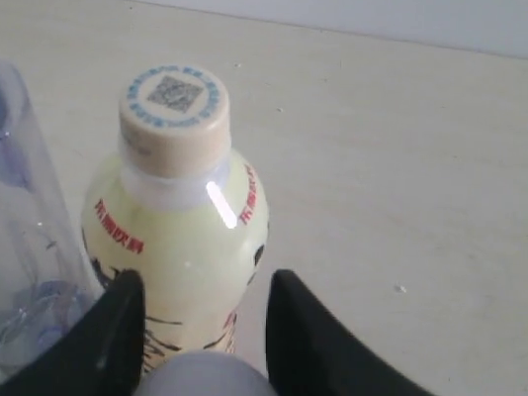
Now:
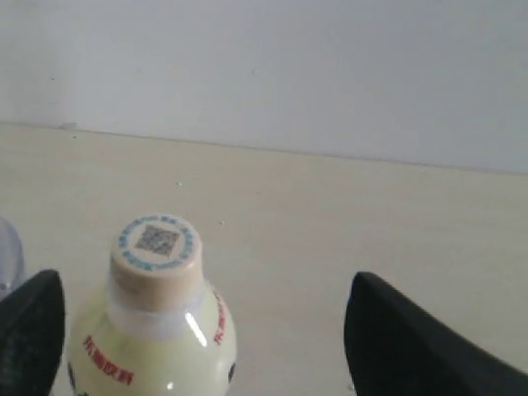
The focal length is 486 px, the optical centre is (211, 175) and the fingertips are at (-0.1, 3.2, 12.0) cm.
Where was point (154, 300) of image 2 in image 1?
[166, 163]
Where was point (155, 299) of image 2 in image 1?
[167, 162]
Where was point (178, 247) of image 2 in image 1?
[199, 104]
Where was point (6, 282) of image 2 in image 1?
[5, 131]
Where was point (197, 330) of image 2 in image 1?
[220, 204]
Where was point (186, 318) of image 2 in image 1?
[207, 189]
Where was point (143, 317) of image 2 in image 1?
[156, 183]
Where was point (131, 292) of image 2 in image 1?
[140, 152]
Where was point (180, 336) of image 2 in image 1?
[199, 208]
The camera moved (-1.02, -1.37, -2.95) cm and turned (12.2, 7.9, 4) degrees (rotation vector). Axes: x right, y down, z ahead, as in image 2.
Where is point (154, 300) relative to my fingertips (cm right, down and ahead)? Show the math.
In image 1: (166, 163)
Lens distortion: small
Corrected for the turn = (166, 163) rotated by (-12.2, -7.9, -4) degrees = (98, 274)
Disparity in x = 98 − 154 = -56 px
Pixels from centre = 98 − 211 = -113 px
Depth = (focal length × move right − pixels from centre × move ahead) ÷ disparity = (486 × (-1.02) − (-113) × (-2.95)) ÷ (-56) = (-495.72 − 333.35) ÷ (-56) = -829.07 ÷ (-56) = 14.8 cm
Right of the camera = (x − centre x) × depth ÷ focal length = (154 − 211) × 14.8 ÷ 486 = -1.7 cm
Down from the camera = (y − centre y) × depth ÷ focal length = (300 − 175) × 14.8 ÷ 486 = 3.8 cm
Offset = (right, down, depth) − fingertips = (-1.7, 3.8, 14.8) − (-0.1, 3.2, 12.0) = (-1.6, 0.6, 2.8) cm
If I closed now, would that point be between the fingertips? no
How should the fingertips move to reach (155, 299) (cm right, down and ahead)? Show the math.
In image 1: (167, 162)
Lens distortion: small
Corrected for the turn = (167, 162) rotated by (-12.2, -7.9, -4) degrees = (99, 273)
Disparity in x = 99 − 155 = -56 px
Pixels from centre = 99 − 211 = -112 px
Depth = (focal length × move right − pixels from centre × move ahead) ÷ disparity = (486 × (-1.02) − (-112) × (-2.95)) ÷ (-56) = (-495.72 − 330.4) ÷ (-56) = -826.12 ÷ (-56) = 14.8 cm
Right of the camera = (x − centre x) × depth ÷ focal length = (155 − 211) × 14.8 ÷ 486 = -1.7 cm
Down from the camera = (y − centre y) × depth ÷ focal length = (299 − 175) × 14.8 ÷ 486 = 3.8 cm
Offset = (right, down, depth) − fingertips = (-1.7, 3.8, 14.8) − (-0.1, 3.2, 12.0) = (-1.6, 0.6, 2.8) cm
If I closed now, would that point be between the fingertips? no
